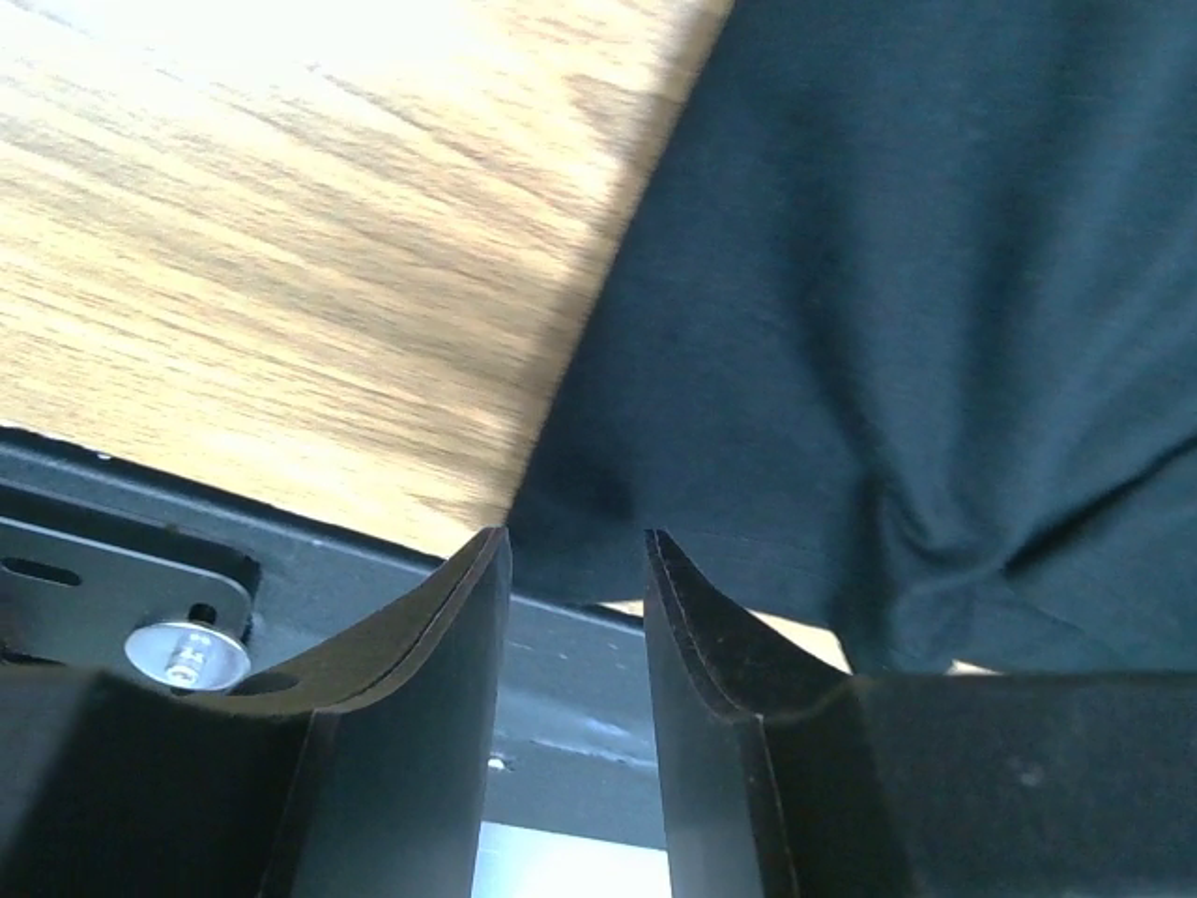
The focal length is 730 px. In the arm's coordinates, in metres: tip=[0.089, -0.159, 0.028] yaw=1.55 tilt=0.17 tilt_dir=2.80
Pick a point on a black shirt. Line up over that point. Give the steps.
Black shirt: at (898, 281)
Where the gripper would land: (570, 489)
Error right in the image ≈ 0.059 m
Error up in the image ≈ 0.051 m
Image right, in the arm's axes = (cos(yaw), sin(yaw)) = (cos(1.55), sin(1.55)) = (0.021, 1.000)
Image up, in the arm's axes = (-sin(yaw), cos(yaw)) = (-1.000, 0.021)
Move = error right * image right + error up * image up = 0.059 * (0.021, 1.000) + 0.051 * (-1.000, 0.021) = (-0.050, 0.060) m
Goal = tip + move = (0.089, -0.159) + (-0.050, 0.060) = (0.039, -0.099) m
Distance to move = sqrt((-0.050)^2 + 0.060^2) = 0.078 m
Lined up before moving (within 0.02 m)? 0.078 >= 0.02, so no
